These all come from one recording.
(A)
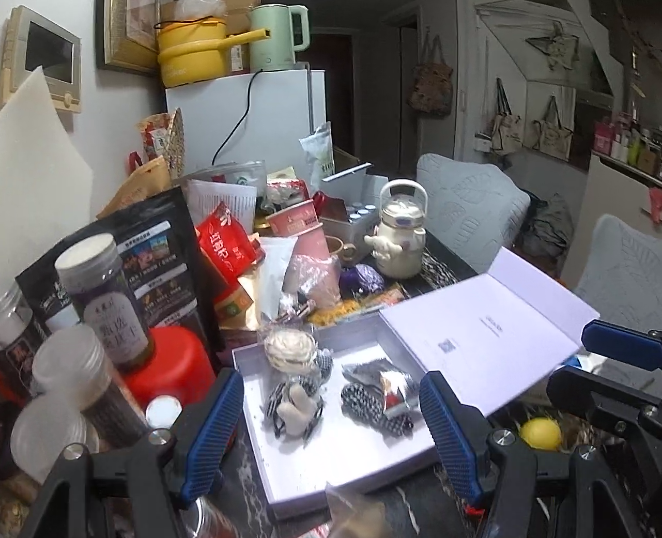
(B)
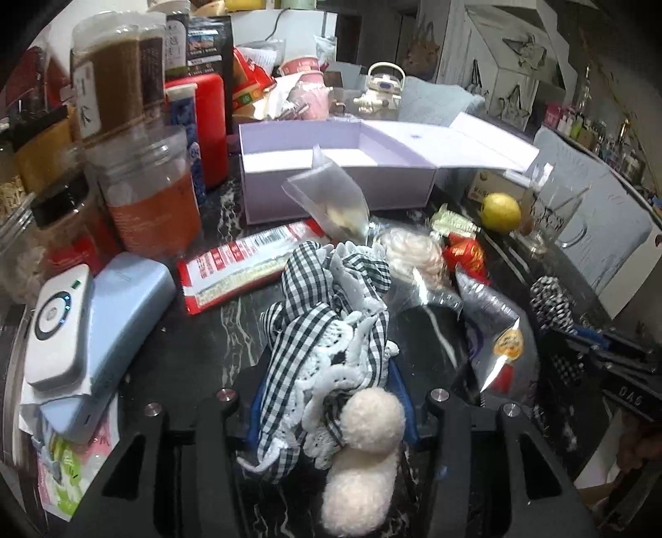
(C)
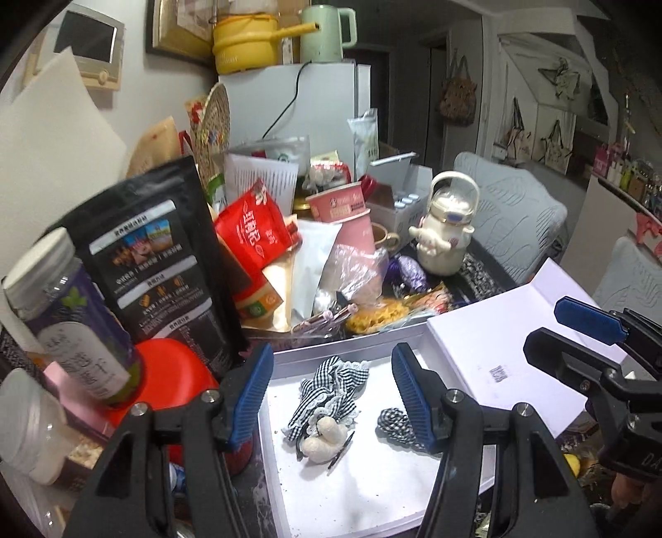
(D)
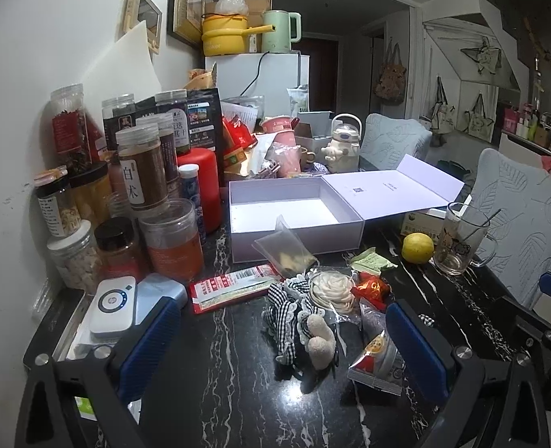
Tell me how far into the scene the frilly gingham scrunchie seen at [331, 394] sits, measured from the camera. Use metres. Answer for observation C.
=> 0.238 m
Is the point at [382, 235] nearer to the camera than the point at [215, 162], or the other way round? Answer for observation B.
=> the point at [382, 235]
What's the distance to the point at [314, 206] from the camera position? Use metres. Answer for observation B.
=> 0.199 m
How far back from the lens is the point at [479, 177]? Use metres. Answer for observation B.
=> 0.328 m
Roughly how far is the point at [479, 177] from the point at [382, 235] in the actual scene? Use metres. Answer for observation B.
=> 0.244 m
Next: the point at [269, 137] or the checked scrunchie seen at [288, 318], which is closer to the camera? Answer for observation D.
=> the checked scrunchie seen at [288, 318]
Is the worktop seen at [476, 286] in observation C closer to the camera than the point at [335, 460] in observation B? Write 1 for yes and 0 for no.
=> 0
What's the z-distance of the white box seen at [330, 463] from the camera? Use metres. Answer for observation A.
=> 0.314 m
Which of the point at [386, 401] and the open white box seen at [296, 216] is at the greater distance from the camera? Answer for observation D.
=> the open white box seen at [296, 216]
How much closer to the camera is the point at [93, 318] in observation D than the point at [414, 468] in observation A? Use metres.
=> 0.074 m
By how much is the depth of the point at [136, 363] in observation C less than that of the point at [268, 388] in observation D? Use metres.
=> 0.084 m
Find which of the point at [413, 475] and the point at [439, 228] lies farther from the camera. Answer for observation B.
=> the point at [439, 228]
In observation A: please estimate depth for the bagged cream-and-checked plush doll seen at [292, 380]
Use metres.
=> 0.350 m
